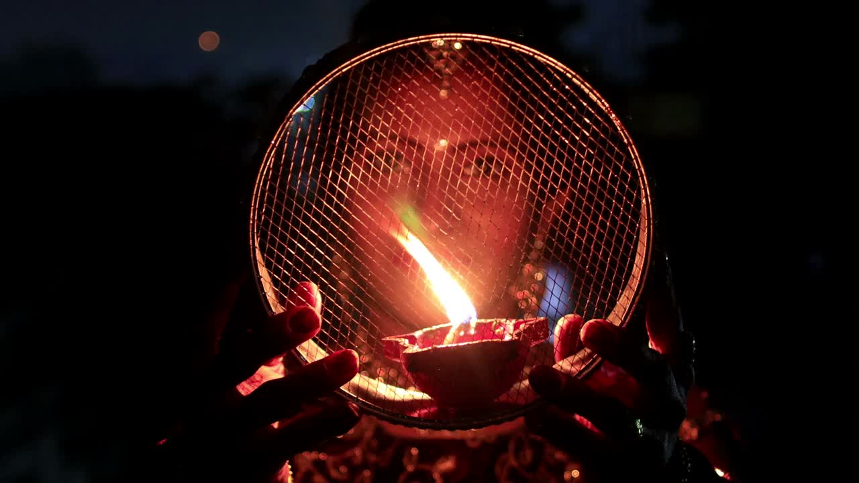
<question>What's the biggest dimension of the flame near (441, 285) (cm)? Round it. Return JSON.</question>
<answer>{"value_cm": 6}</answer>
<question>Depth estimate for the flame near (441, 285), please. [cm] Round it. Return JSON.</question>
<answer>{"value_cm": 28}</answer>
